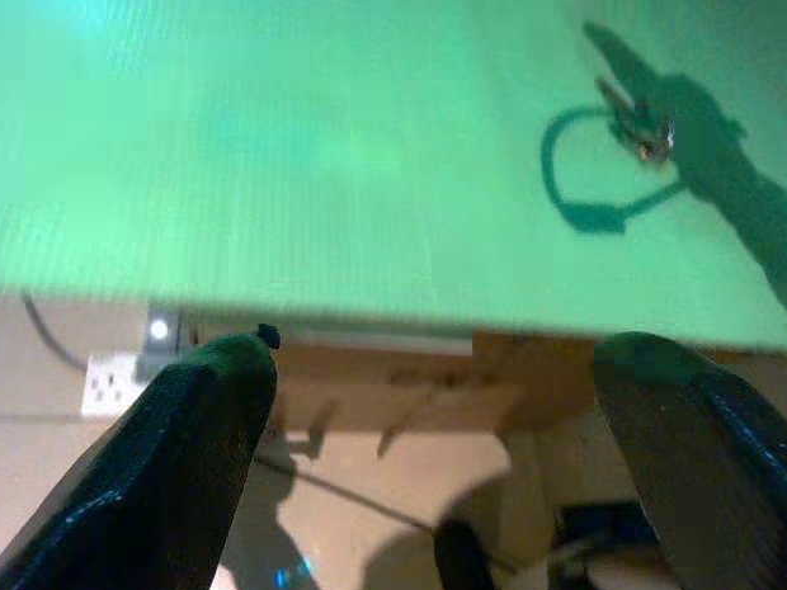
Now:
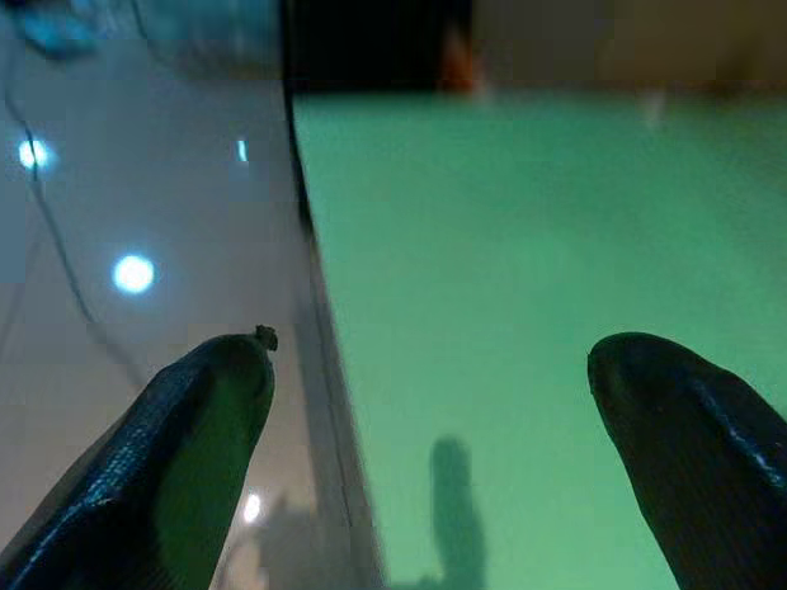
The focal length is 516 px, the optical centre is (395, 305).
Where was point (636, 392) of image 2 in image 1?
on the gripper
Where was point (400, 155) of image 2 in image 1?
out of view
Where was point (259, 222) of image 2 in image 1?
out of view
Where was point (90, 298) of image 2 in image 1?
out of view
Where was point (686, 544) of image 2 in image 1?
on the gripper
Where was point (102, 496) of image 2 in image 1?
on the gripper
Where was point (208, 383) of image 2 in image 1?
on the gripper
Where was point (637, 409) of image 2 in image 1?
on the gripper
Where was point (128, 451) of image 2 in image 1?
on the gripper
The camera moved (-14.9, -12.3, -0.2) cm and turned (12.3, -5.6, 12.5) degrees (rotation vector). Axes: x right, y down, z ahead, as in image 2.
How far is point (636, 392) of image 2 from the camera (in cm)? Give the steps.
In image 1: it moves with the camera, so can't triangulate
Depth by eye ≈ 8.5 cm
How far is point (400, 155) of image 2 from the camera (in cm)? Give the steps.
In image 1: out of view, so can't triangulate
Depth by eye ≈ 38.0 cm
